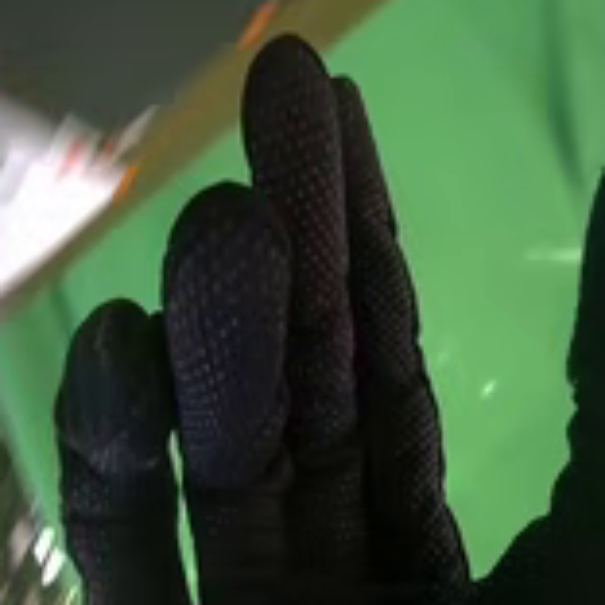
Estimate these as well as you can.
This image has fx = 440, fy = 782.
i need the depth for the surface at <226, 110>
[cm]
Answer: 41.3 centimetres.
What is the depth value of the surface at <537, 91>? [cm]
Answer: 114.1 centimetres.
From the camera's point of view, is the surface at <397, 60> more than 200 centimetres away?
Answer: No.
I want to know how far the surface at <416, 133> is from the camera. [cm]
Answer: 115.4 centimetres.
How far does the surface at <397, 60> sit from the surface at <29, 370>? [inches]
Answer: 44.5 inches.
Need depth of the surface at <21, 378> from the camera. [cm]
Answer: 124.3 centimetres.
